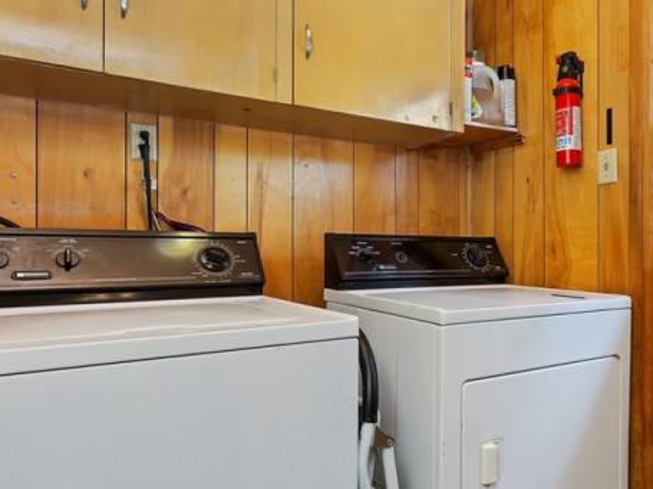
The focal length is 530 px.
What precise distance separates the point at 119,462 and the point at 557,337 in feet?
3.40

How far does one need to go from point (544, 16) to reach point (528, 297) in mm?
1093

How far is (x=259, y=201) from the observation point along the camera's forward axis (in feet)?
6.09

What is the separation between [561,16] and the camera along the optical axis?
179 centimetres

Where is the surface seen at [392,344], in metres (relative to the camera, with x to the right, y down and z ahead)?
(0.18, 0.27, 1.38)

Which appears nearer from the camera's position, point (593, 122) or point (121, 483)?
point (121, 483)

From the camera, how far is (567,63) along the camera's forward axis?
1704 millimetres

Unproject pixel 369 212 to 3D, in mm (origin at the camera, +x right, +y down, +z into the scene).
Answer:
(176, -121, 2030)

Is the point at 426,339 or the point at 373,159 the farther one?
the point at 373,159

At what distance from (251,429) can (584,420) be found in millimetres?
947

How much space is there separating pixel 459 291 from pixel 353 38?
87 centimetres

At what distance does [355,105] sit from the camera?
64.1 inches

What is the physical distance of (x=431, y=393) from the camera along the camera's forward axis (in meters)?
1.21

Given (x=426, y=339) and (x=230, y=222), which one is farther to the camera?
(x=230, y=222)

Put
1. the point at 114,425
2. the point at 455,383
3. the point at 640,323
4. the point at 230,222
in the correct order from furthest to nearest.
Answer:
1. the point at 230,222
2. the point at 640,323
3. the point at 455,383
4. the point at 114,425

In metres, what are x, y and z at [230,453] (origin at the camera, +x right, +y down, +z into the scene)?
(-0.16, 0.37, 0.96)

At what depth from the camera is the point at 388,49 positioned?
1.68 meters

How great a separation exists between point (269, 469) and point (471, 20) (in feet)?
6.74

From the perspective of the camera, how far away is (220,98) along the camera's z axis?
1.53 meters

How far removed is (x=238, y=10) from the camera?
1.49 metres

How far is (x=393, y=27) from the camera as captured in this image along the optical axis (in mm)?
1690

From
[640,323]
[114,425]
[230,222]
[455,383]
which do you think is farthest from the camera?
[230,222]

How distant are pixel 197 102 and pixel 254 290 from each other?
56 cm
